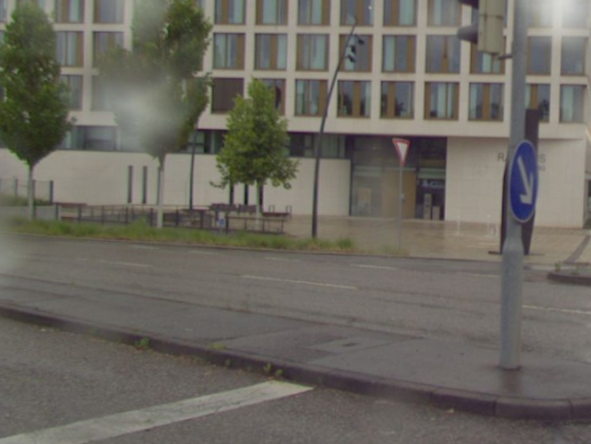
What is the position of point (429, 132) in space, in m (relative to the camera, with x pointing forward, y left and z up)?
(62.85, -9.60, 6.22)

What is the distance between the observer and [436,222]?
6516cm

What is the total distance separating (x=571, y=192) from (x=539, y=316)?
5253 cm

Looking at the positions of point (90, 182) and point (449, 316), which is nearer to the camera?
point (449, 316)

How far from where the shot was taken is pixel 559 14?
5934 cm

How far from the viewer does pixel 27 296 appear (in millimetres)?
11622

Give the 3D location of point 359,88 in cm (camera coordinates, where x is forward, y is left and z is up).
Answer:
(6484, -469, 948)

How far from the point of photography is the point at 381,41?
210ft

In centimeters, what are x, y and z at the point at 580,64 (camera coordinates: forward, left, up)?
(5909, -1973, 1064)

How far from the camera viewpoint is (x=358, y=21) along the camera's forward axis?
64.6m

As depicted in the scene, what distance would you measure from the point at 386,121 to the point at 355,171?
6.08 meters

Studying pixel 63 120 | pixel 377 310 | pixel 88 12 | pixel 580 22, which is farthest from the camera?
pixel 88 12

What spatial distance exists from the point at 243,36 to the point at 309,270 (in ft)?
173

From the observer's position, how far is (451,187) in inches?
2545

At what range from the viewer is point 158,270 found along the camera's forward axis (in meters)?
17.3

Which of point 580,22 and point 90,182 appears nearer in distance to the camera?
point 580,22

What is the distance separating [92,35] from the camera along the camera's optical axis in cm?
7176

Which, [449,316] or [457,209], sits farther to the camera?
[457,209]

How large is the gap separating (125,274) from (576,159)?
4900cm

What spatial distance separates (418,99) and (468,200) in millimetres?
8100

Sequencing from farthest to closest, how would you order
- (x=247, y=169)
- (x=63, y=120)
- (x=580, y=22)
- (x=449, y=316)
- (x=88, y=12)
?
(x=88, y=12), (x=580, y=22), (x=247, y=169), (x=63, y=120), (x=449, y=316)

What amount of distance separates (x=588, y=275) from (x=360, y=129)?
51033 millimetres

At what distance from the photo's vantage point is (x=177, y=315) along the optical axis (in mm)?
9623
